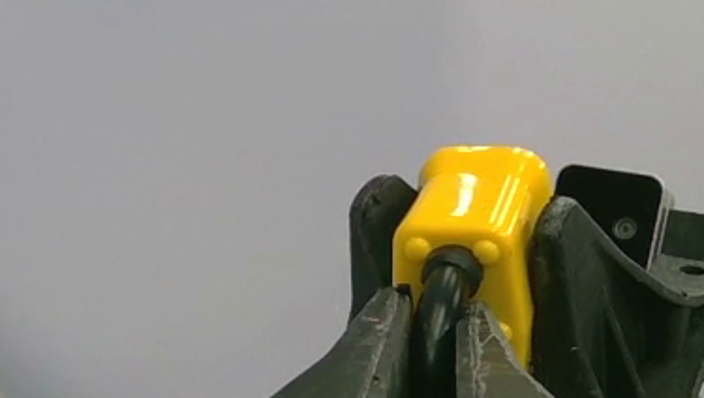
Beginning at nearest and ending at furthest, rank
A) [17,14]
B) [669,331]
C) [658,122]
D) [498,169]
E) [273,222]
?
1. [498,169]
2. [669,331]
3. [658,122]
4. [273,222]
5. [17,14]

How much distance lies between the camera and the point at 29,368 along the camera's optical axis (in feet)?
3.167

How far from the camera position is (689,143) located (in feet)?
2.344

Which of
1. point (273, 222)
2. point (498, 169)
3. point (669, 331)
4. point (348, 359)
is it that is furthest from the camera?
point (273, 222)

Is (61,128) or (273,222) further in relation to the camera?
(61,128)

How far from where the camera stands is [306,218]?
2.755ft

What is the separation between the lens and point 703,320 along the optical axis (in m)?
0.226

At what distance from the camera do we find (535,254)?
15.5 centimetres

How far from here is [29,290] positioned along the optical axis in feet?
3.127

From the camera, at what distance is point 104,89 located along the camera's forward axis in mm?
893

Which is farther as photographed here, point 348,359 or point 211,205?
point 211,205

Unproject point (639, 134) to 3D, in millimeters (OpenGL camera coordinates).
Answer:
(267, 60, -728)

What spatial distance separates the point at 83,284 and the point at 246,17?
1.130ft

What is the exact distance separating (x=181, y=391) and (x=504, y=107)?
46.2 cm

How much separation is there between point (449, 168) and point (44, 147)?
2.766ft

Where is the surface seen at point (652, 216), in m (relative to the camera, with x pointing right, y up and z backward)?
(0.101, -0.006, -0.263)

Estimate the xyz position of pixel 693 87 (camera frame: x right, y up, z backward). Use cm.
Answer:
(31.1, 10.2, -70.8)

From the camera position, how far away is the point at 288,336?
863mm

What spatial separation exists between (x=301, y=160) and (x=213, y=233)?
0.415 feet

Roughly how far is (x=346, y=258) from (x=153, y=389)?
0.270m

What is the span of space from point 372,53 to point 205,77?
0.584 ft

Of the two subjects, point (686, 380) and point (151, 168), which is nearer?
point (686, 380)

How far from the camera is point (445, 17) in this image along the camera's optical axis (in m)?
0.771
